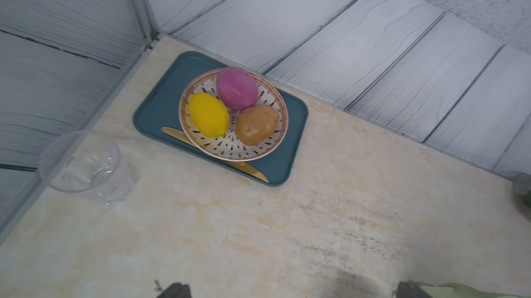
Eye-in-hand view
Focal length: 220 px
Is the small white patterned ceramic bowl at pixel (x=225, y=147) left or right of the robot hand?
left

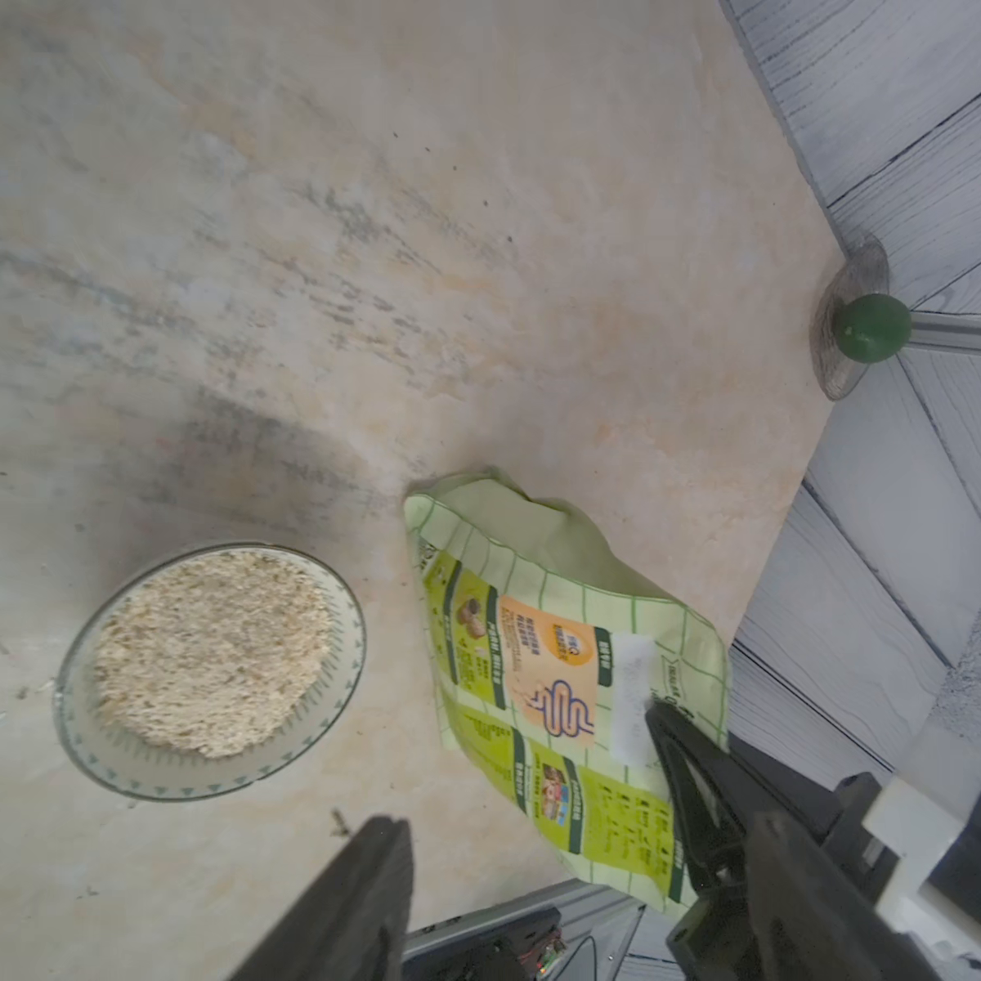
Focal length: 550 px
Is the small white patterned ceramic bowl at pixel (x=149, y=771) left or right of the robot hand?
left

